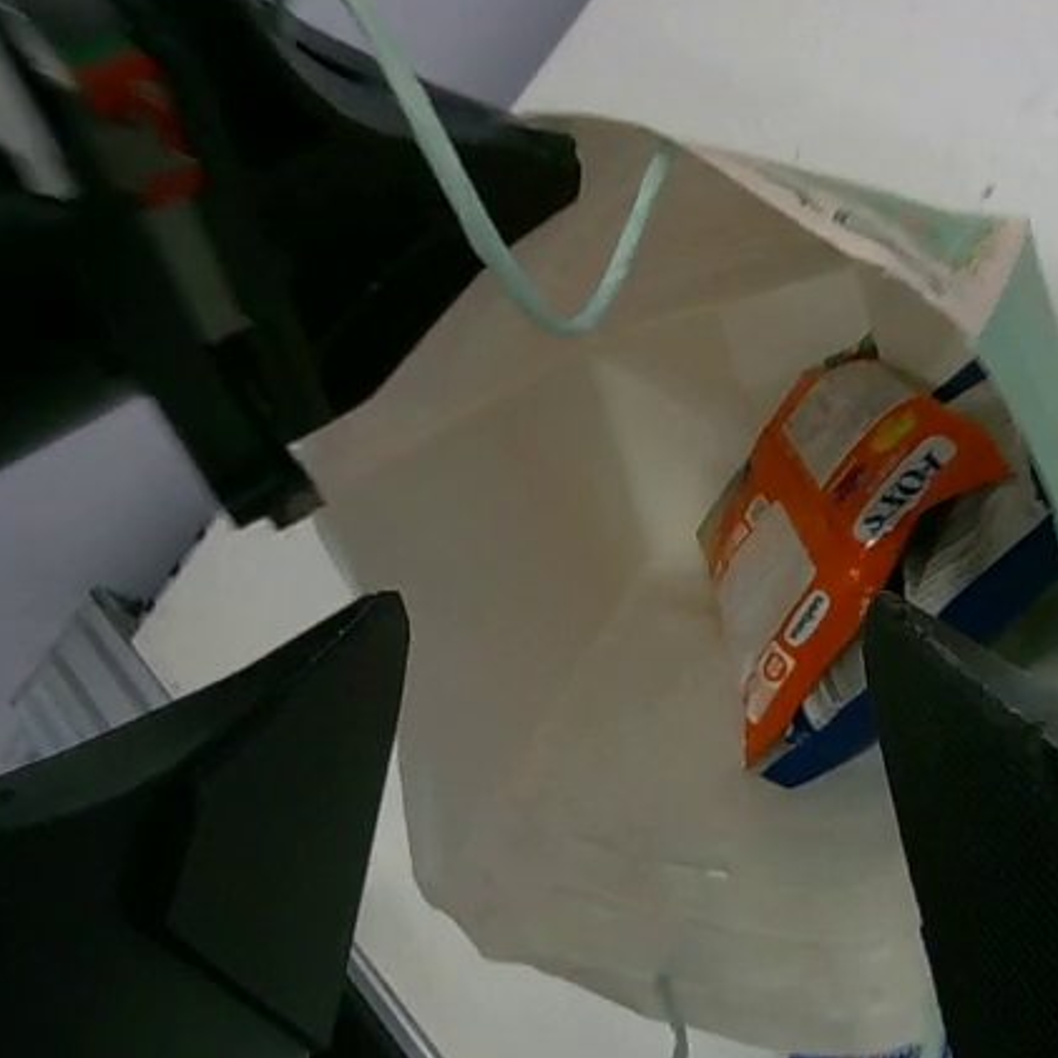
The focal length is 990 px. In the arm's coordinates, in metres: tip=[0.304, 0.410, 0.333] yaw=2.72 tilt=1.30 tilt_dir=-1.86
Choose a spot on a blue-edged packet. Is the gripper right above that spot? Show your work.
Blue-edged packet: at (958, 586)
Spot straight below the gripper: (951, 779)
Gap right in the image ~ 0.028 m
Gap up in the image ~ 0.042 m
Image right, in the arm's axes = (cos(yaw), sin(yaw)) = (cos(2.72), sin(2.72)) = (-0.912, 0.409)
Image up, in the arm's axes = (-sin(yaw), cos(yaw)) = (-0.409, -0.912)
Move = gap right * image right + gap up * image up = 0.028 * (-0.912, 0.409) + 0.042 * (-0.409, -0.912) = (-0.043, -0.027) m
Target = tip + move = (0.304, 0.410) + (-0.043, -0.027) = (0.261, 0.383) m
Length of the move = sqrt((-0.043)**2 + (-0.027)**2) = 0.051 m
Lined up (within 0.02 m)? 0.051 >= 0.02, so no
